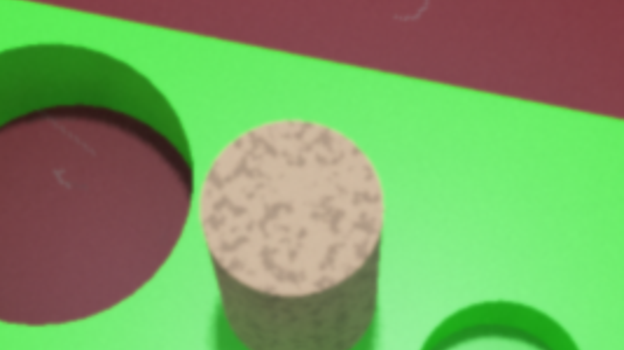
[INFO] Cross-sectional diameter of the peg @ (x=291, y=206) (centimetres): 2.6 centimetres
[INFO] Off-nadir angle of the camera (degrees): 20 degrees
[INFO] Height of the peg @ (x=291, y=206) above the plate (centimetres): 4.5 centimetres
